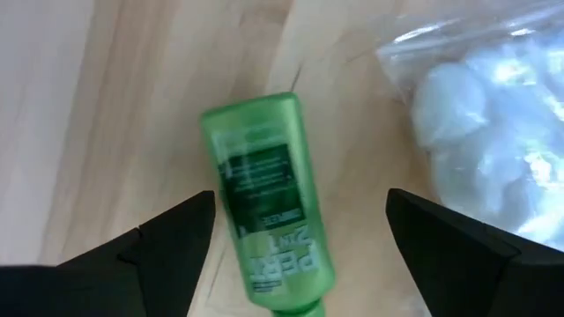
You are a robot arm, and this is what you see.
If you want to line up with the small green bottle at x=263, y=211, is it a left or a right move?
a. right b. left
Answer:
b
